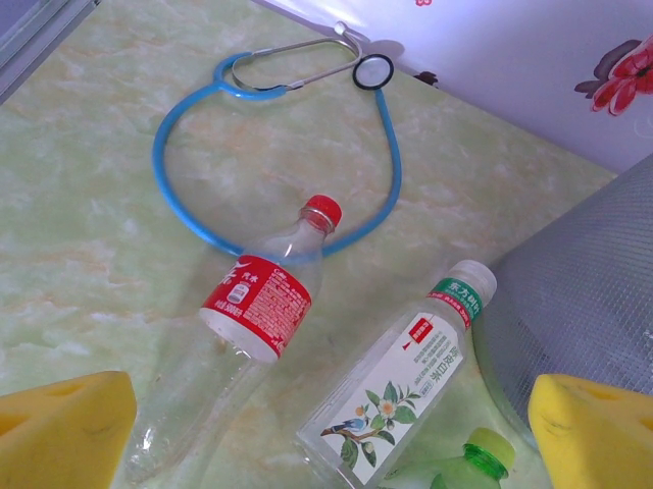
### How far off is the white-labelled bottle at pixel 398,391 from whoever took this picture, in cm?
25.3 cm

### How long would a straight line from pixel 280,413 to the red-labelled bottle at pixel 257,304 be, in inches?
3.6 in

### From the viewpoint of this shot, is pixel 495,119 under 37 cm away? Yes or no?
No

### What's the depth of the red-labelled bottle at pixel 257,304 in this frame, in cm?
24.7 cm

